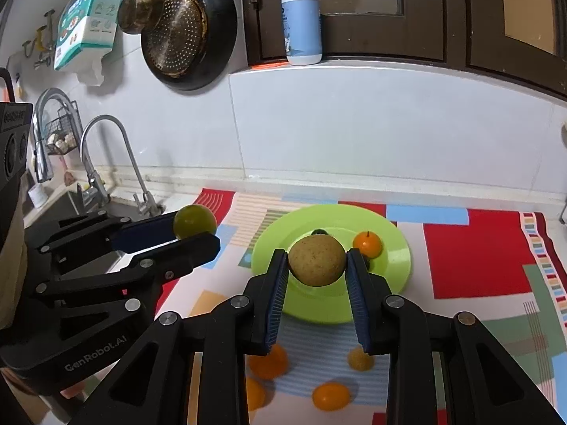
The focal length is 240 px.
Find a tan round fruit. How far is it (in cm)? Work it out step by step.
Location: (316, 258)
Edges: (288, 260), (345, 260)
Apparent size = 345 − 288 = 57 px
Real size ≈ 2.7 cm
Depth = focal length × real size / apparent size = 240 × 2.7 / 57 = 11.4 cm
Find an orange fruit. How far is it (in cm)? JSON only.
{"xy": [270, 367], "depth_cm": 18.4}
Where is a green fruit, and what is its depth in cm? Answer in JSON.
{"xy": [193, 219], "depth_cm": 13.0}
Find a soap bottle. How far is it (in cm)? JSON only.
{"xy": [300, 3], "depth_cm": 28.7}
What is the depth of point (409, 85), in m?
0.322
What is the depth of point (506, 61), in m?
0.299
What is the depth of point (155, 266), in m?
0.089
